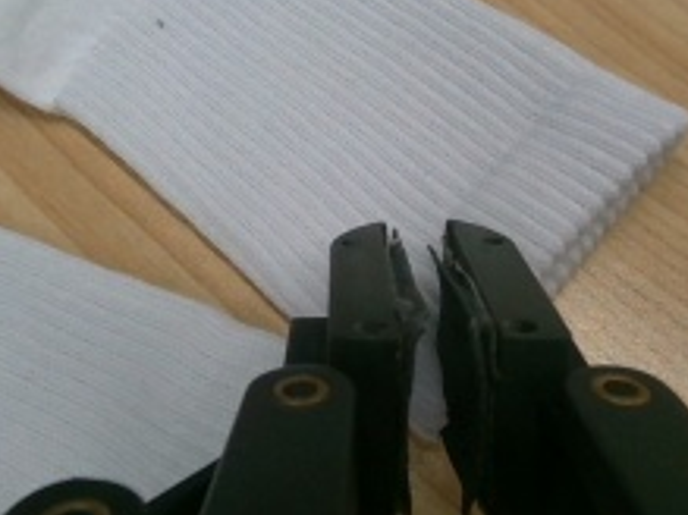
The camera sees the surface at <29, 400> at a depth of 10.0 centimetres.
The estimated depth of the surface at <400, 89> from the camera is 11.9 centimetres.
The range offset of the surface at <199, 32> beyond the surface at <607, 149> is 4.5 centimetres.
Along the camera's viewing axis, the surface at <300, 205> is 11.3 centimetres out.
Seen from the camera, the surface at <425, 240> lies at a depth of 10.3 centimetres.
